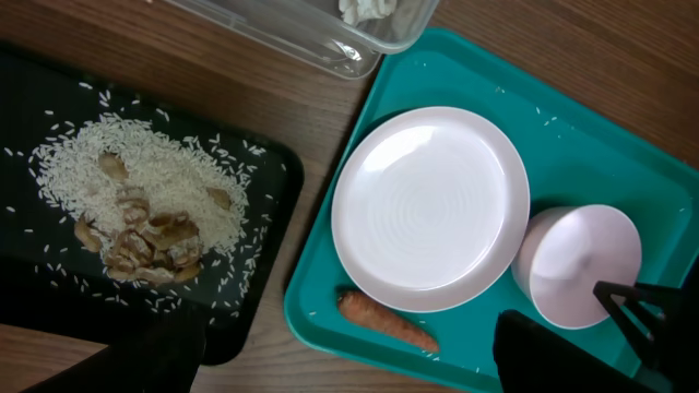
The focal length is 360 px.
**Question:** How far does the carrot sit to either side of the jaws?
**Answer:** right 0.012 m

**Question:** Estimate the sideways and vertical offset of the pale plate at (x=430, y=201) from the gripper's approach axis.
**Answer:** right 0.075 m, down 0.076 m

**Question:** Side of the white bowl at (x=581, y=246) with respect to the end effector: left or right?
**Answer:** right

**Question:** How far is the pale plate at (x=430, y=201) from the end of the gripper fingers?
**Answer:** 0.248 m

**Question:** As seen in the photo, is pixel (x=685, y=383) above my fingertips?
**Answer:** no

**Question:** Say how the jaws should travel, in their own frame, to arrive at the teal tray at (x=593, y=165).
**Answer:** right 0.249 m, down 0.056 m, forward 0.267 m

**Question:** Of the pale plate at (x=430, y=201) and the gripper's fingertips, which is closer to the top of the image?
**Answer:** the pale plate at (x=430, y=201)

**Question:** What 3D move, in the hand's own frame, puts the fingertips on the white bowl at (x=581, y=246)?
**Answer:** right 0.231 m, down 0.126 m, forward 0.224 m

